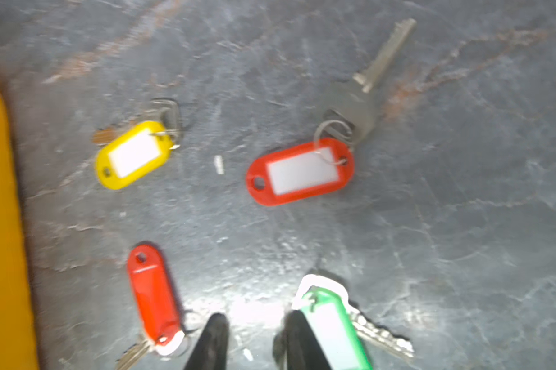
> If a card slides sideways across the lens and the silver key seen at [348, 100] is still visible after the yellow tag seen at [134, 154] is hidden, which side did the card come from, right or left?
left
> Say someone nudges the yellow tag seen at [134, 154] straight toward the middle of the picture. Would it slide left or right?
right
